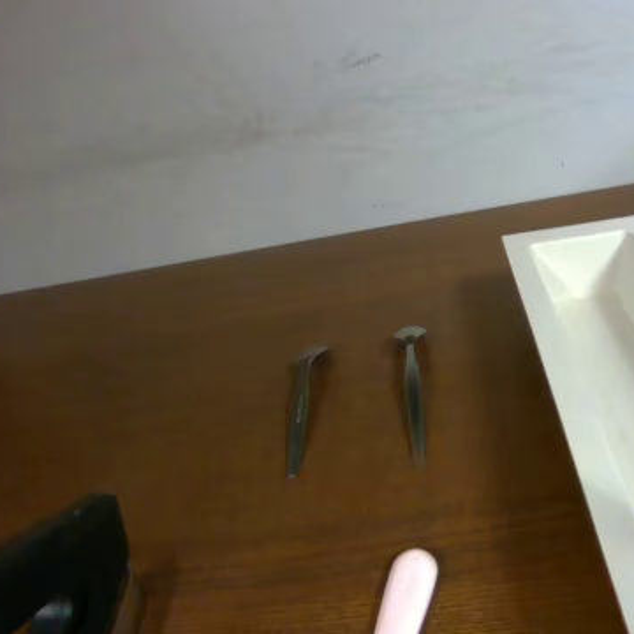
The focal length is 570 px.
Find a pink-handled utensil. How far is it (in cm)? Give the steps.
Location: (411, 580)
Opposite edges: (387, 588), (429, 599)
Size in the image = sqrt((429 - 387)**2 + (599 - 588)**2) = 43 px
True size ~ 1.9 cm
Distance from the camera = focal length * true size / size in the image = 570 * 1.9 / 43 = 25.2 cm
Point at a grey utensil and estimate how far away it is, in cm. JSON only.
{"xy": [302, 388], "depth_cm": 39.9}
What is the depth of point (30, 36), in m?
0.53
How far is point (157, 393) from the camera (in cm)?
43.1
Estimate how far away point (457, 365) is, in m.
0.39
